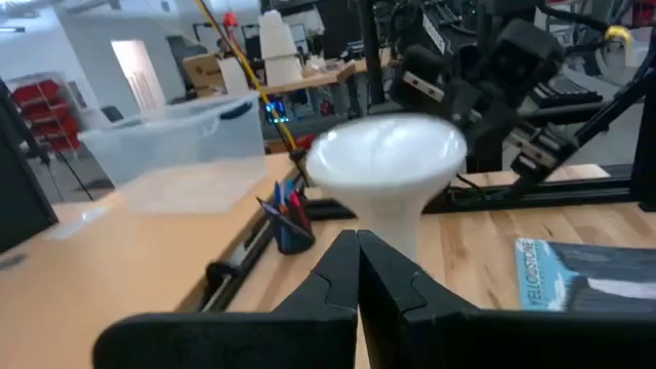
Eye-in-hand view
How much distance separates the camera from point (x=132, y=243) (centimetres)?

83.8 centimetres.

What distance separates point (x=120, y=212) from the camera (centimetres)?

105.9 centimetres.

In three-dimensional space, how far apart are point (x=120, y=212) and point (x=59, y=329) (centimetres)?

54.5 centimetres.

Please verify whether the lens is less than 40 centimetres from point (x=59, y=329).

No.

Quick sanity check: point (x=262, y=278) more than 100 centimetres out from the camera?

No.

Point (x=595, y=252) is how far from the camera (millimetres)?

502 millimetres.

